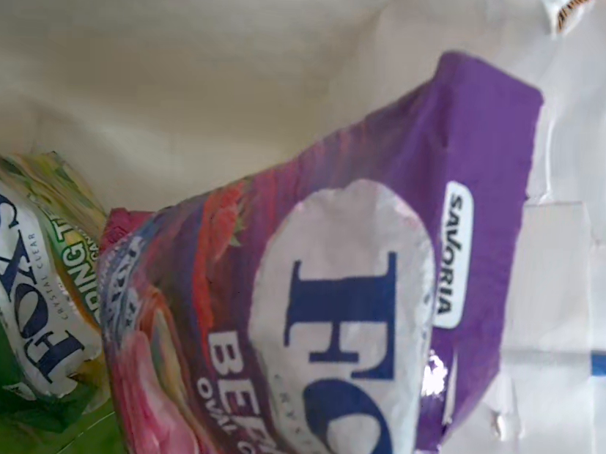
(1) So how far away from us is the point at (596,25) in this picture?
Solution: Around 9.9 cm
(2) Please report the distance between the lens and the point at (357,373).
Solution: Around 7.9 cm
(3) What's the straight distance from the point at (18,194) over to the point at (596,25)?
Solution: Around 21.3 cm
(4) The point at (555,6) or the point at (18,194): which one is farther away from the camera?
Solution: The point at (18,194)
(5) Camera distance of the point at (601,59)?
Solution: Around 10.1 cm
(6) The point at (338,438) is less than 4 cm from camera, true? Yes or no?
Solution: No
